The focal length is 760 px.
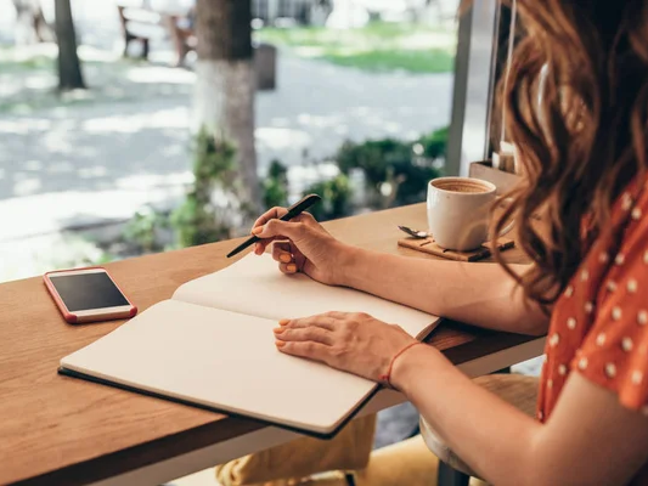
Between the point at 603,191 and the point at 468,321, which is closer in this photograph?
the point at 603,191

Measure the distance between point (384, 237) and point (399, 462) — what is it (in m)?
0.78

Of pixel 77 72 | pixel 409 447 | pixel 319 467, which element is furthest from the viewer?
pixel 77 72

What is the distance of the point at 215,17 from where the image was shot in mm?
3295

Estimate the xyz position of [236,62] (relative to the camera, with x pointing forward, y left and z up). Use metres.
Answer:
(3.37, 0.39, 0.80)

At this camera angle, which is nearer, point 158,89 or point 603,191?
point 603,191

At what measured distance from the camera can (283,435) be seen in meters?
0.88

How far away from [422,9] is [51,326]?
5345mm

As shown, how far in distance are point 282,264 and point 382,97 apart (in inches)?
209

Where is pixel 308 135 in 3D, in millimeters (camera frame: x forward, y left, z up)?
(5370, 111, 756)

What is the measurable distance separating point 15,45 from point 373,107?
275 cm

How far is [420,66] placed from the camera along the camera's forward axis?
7.05 meters

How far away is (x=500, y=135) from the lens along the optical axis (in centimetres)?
209

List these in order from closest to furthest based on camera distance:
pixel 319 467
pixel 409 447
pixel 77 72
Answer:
pixel 319 467 < pixel 409 447 < pixel 77 72

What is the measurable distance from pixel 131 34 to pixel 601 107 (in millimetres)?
4802

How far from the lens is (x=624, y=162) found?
0.79 metres

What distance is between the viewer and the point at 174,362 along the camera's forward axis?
95 cm

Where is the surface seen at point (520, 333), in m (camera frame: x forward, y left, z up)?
(1.12, -0.29, -0.13)

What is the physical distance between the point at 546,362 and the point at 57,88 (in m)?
4.23

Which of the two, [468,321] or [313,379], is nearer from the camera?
[313,379]

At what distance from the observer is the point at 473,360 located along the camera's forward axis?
1082 millimetres

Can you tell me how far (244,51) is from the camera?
3381 millimetres

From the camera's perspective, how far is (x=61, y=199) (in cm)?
407
